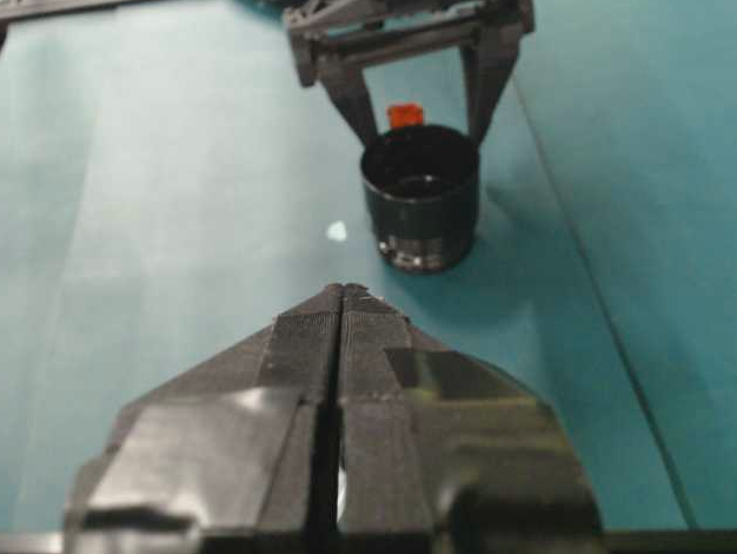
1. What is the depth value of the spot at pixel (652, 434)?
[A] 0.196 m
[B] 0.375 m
[B] 0.375 m
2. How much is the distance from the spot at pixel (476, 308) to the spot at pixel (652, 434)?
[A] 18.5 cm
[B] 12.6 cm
[B] 12.6 cm
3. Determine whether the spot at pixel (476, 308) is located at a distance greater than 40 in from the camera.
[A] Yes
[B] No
[B] No
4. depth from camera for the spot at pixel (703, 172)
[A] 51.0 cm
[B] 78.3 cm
[A] 51.0 cm
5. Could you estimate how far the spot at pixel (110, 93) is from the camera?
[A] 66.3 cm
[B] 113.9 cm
[A] 66.3 cm
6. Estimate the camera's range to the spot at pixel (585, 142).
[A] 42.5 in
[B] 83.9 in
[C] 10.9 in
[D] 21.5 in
[D] 21.5 in
